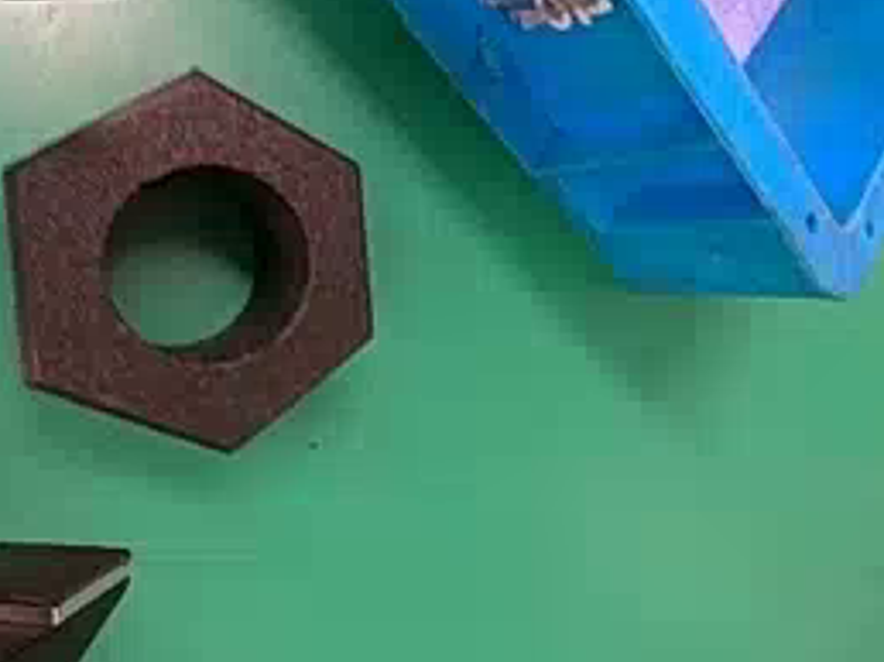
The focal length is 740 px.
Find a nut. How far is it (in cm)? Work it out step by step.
Position in the image: (63, 255)
Edges: (175, 81), (201, 444)
Size in the image = √((201 − 175)² + (444 − 81)²) = 364 px
Physical size ≈ 9.0 cm
Depth = focal length × physical size / size in the image = 740 × 9.0 / 364 = 18.3 cm
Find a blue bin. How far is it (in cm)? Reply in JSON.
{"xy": [621, 176], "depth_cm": 27.2}
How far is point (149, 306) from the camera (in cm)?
22.4
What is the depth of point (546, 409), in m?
0.310
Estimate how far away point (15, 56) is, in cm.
20.5
